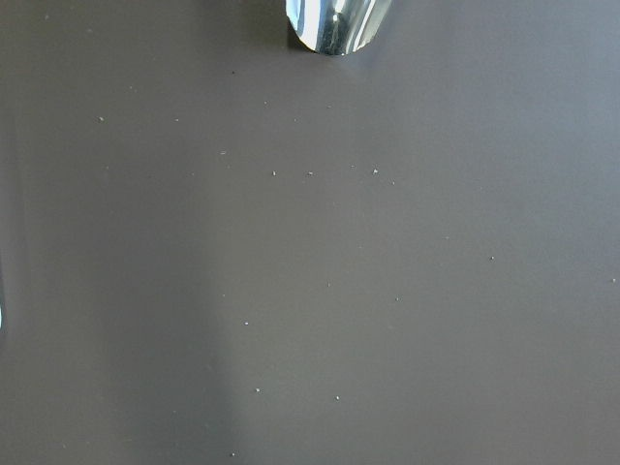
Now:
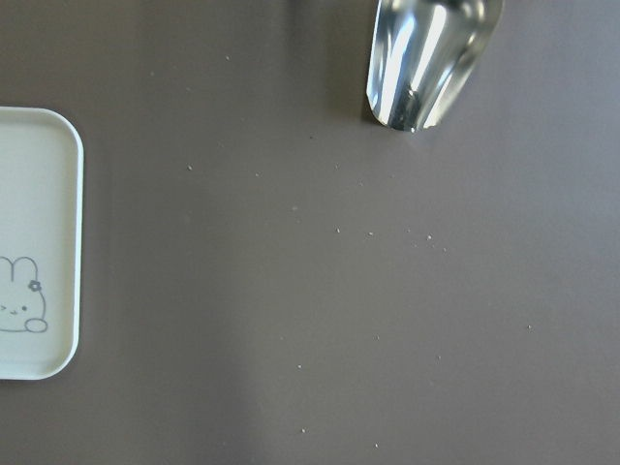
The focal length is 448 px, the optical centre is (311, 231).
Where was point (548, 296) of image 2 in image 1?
[510, 224]
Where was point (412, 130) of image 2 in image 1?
[344, 53]
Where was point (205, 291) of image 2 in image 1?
[136, 252]
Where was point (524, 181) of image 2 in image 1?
[474, 100]
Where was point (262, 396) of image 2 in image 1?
[211, 359]
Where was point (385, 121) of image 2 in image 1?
[312, 45]
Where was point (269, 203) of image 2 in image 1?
[195, 151]
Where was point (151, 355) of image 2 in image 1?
[86, 326]
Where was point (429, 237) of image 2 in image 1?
[375, 171]
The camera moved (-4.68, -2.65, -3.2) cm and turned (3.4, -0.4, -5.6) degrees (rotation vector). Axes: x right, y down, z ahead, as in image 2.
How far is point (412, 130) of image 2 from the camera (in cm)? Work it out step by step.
In image 1: (344, 53)
Lens distortion: small
With the camera's turn undone = (344, 53) rotated by (-3.4, 0.4, 5.6) degrees = (362, 87)
Shift in x = 362 - 412 = -50 px
Pixels from centre = 362 - 311 = 51 px
Depth = (focal length · move right - pixels from centre · move ahead) / shift = (448 · (-4.68) - 51 · (-3.2)) / (-50) = (-2096.64 - (-163.2)) / (-50) = -1933.44 / (-50) = 38.7 cm
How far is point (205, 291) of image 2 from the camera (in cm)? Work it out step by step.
In image 1: (136, 252)
Lens distortion: small
With the camera's turn undone = (136, 252) rotated by (-3.4, 0.4, 5.6) degrees = (136, 262)
Shift in x = 136 - 205 = -69 px
Pixels from centre = 136 - 311 = -175 px
Depth = (focal length · move right - pixels from centre · move ahead) / shift = (448 · (-4.68) - (-175) · (-3.2)) / (-69) = (-2096.64 - 560) / (-69) = -2656.64 / (-69) = 38.5 cm
